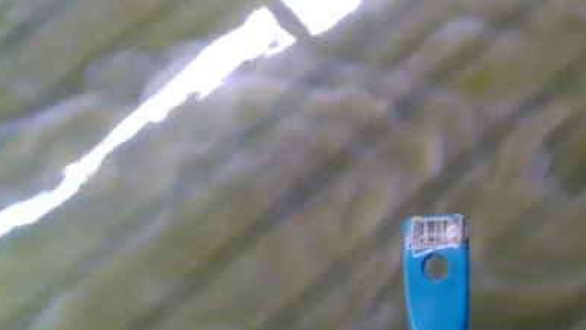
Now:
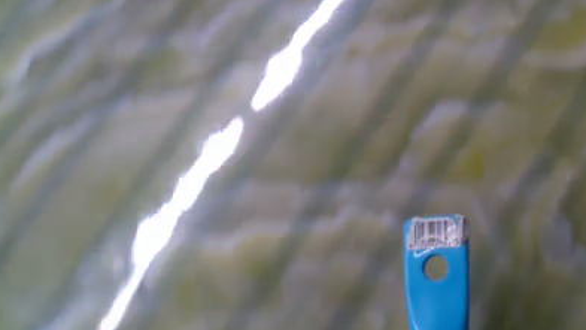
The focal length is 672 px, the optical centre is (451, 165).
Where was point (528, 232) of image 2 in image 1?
[511, 151]
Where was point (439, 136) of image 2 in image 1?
[455, 44]
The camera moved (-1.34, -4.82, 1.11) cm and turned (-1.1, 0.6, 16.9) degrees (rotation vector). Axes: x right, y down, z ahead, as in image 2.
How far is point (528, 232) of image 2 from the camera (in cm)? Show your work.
Same point in image 1: (511, 151)
Lens distortion: small
Without the rotation = (511, 151) rotated by (1.1, -0.6, -16.9) degrees = (496, 122)
Parallax in y = 122 - 232 = -110 px
Pixels from centre = 122 - 165 = -43 px
Depth = (focal length · move down - pixels from centre · move ahead) / parallax = (672 · (-4.82) - (-43) · 1.11) / (-110) = (-3239.04 - (-47.73)) / (-110) = -3191.31 / (-110) = 29.0 cm
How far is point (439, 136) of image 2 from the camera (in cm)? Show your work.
Same point in image 1: (455, 44)
Lens distortion: small
Without the rotation = (455, 44) rotated by (1.1, -0.6, -16.9) degrees = (411, 36)
Parallax in y = 36 - 136 = -100 px
Pixels from centre = 36 - 165 = -129 px
Depth = (focal length · move down - pixels from centre · move ahead) / parallax = (672 · (-4.82) - (-129) · 1.11) / (-100) = (-3239.04 - (-143.19)) / (-100) = -3095.85 / (-100) = 31.0 cm
